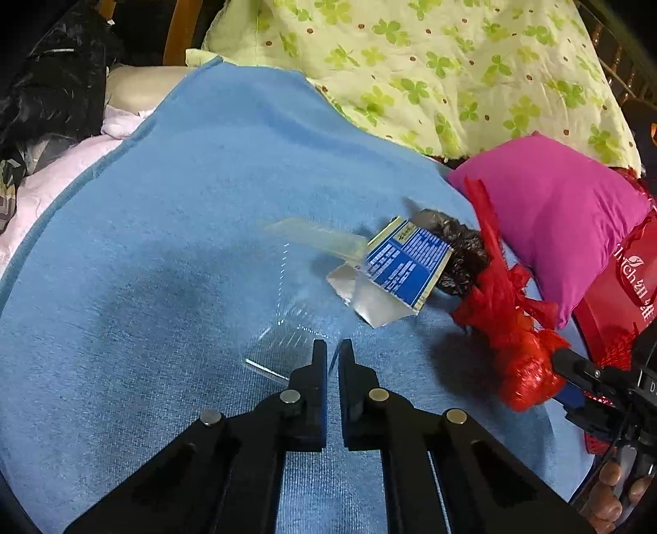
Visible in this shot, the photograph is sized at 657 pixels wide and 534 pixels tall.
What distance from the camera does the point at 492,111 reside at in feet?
1.708

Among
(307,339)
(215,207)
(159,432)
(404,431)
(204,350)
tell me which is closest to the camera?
(404,431)

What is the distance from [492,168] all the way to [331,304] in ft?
1.422

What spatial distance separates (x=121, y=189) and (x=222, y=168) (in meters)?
0.114

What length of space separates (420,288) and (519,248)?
1.058ft

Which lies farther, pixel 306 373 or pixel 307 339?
pixel 307 339

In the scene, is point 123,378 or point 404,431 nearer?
point 404,431

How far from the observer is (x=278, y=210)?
0.720 feet

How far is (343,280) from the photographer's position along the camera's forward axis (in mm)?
184

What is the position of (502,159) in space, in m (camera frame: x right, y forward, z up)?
(0.337, 0.358, 0.235)

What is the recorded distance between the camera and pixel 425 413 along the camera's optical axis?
0.072 meters

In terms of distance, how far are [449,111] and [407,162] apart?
0.468 m

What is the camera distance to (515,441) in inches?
5.41

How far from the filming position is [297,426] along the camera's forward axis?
2.71 inches

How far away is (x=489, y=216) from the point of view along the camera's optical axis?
21.1cm

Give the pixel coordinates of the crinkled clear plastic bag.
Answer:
(287,328)

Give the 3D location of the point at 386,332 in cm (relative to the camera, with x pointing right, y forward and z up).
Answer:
(4.1, 17.3, -3.6)

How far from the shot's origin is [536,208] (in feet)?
0.970
